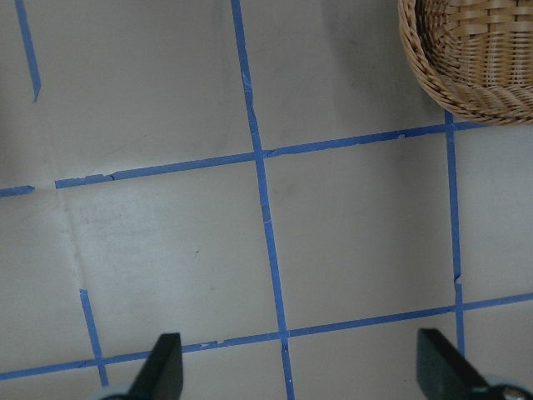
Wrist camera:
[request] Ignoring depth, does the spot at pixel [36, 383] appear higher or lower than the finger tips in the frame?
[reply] The spot at pixel [36, 383] is lower in the frame.
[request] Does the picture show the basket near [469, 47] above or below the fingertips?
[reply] In the picture, the basket near [469, 47] is above the fingertips.
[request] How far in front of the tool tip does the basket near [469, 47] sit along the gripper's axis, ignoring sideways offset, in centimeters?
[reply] Approximately 30.8 centimetres.
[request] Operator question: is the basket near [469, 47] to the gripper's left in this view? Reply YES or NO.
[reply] NO
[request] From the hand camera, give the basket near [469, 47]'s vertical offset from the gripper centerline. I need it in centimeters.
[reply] About 20.0 centimetres up.
